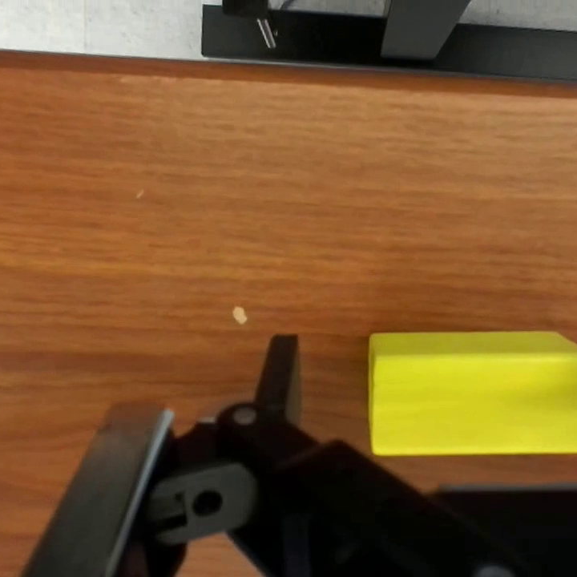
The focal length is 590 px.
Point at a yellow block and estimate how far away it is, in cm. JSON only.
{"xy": [478, 393], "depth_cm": 16.2}
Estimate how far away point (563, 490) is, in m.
0.095
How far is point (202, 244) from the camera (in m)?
0.186
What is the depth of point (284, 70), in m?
0.184
